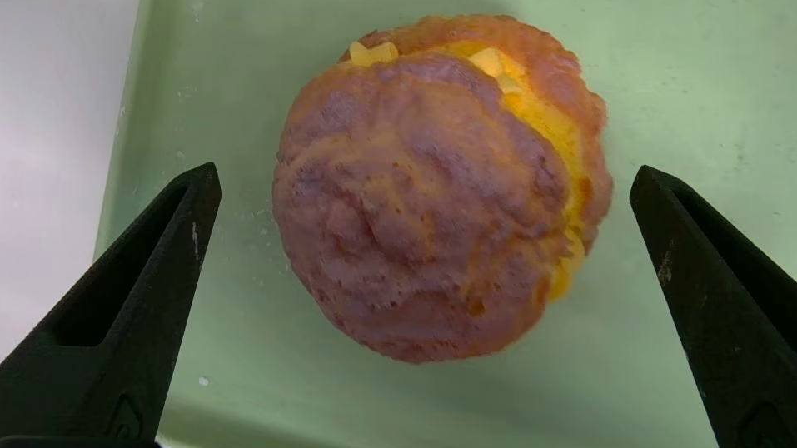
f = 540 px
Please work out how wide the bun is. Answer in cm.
7.1 centimeters
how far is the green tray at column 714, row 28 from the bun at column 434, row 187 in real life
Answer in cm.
9.8 centimeters
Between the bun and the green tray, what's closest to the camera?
the bun
